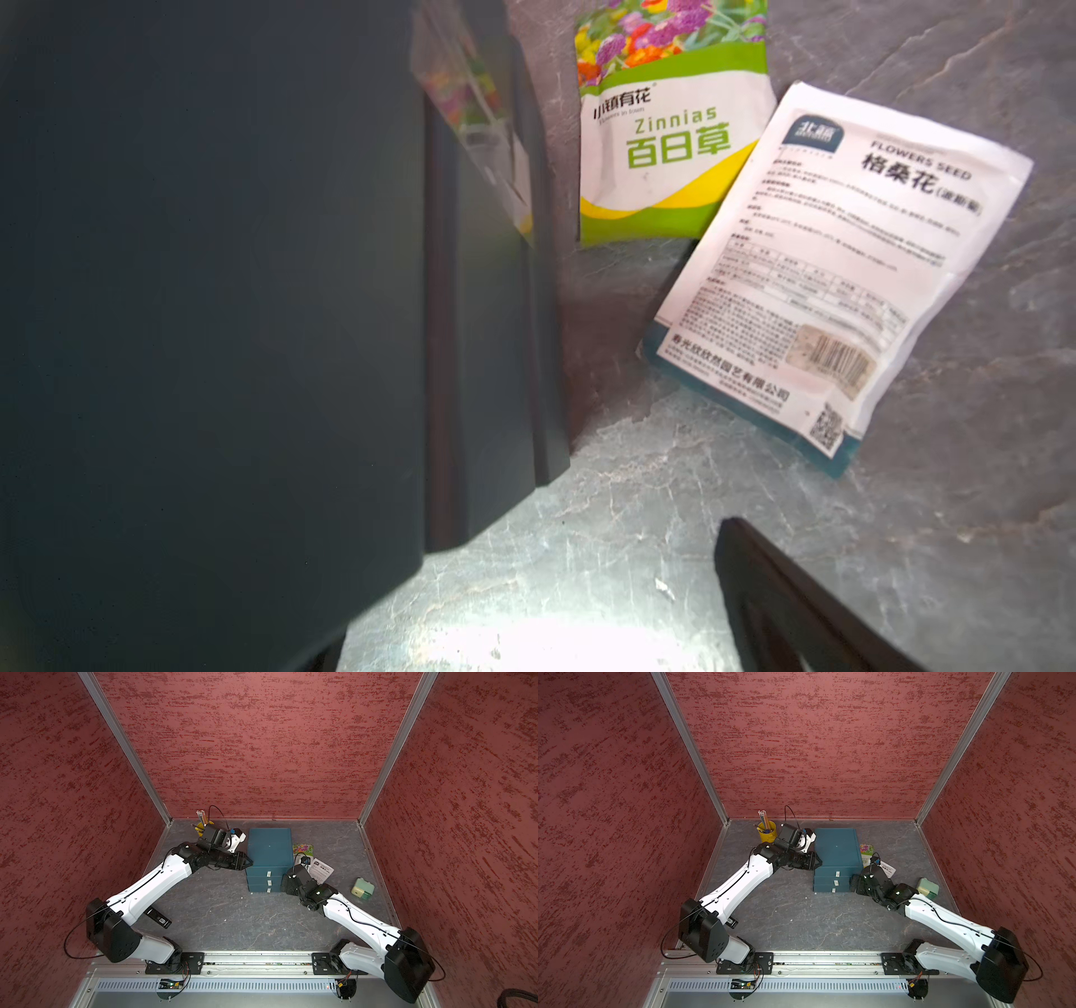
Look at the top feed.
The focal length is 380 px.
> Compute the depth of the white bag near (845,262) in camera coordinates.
Approximately 18.3 cm.
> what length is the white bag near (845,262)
Estimated 17.0 cm.
